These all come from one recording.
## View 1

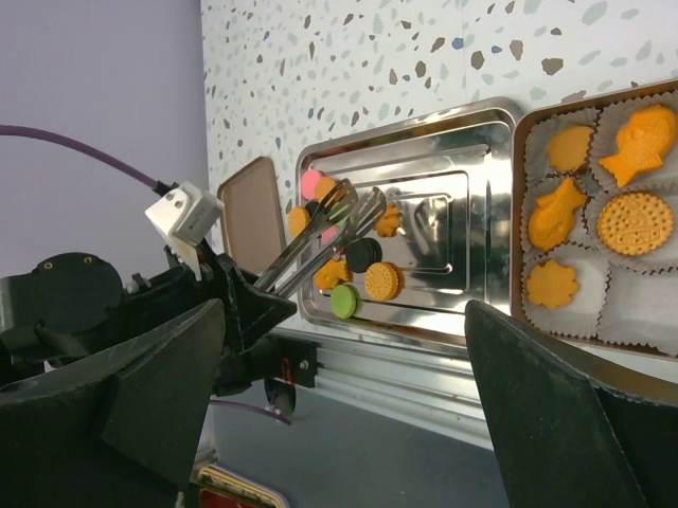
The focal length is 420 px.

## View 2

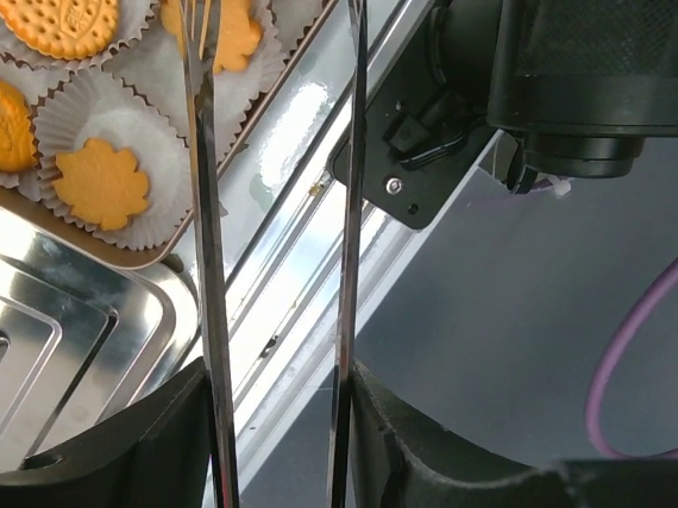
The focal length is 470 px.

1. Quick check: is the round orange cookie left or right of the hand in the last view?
Left.
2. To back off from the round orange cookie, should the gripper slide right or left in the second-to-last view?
Left.
